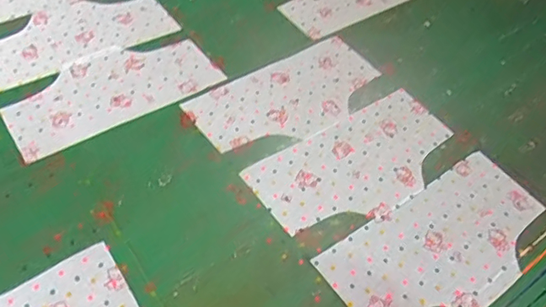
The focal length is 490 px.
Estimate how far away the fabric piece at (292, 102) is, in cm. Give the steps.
Opposite edges: (205, 137), (370, 64)
Real size ~ 29.2 cm
Apparent size = sqrt((370 - 205)**2 + (137 - 64)**2) = 180 px
Distance = focal length * real size / apparent size = 490 * 29.2 / 180 = 79.5 cm
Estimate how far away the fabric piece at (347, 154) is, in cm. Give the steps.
Opposite edges: (269, 213), (444, 124)
Real size ~ 28.6 cm
Apparent size = sqrt((444 - 269)**2 + (213 - 124)**2) = 196 px
Distance = focal length * real size / apparent size = 490 * 28.6 / 196 = 71.5 cm
